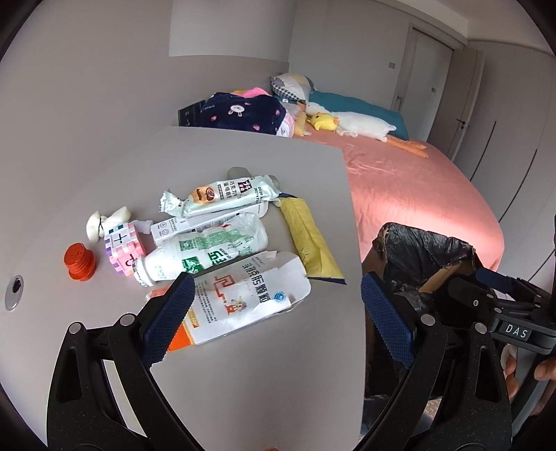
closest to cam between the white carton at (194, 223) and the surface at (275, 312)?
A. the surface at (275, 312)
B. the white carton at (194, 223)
A
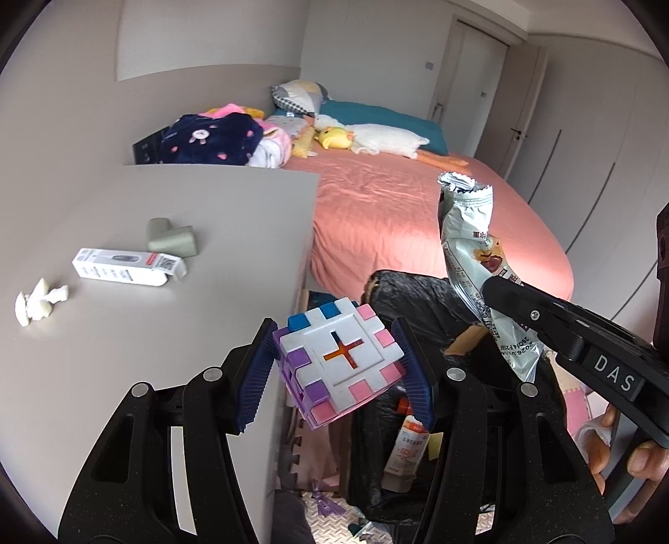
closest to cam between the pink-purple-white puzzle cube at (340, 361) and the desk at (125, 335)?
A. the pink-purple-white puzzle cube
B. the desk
A
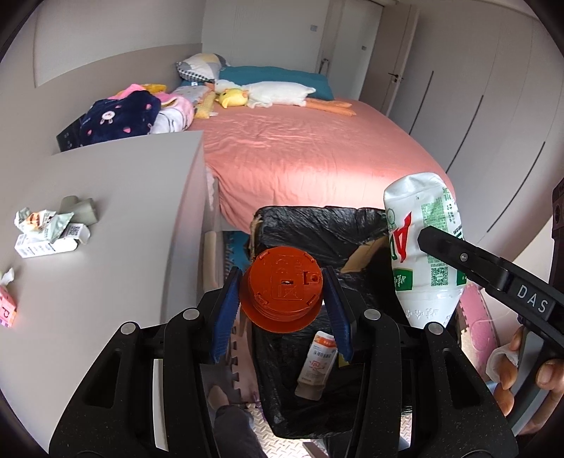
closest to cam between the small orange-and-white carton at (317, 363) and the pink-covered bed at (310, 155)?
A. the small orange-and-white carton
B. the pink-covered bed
A
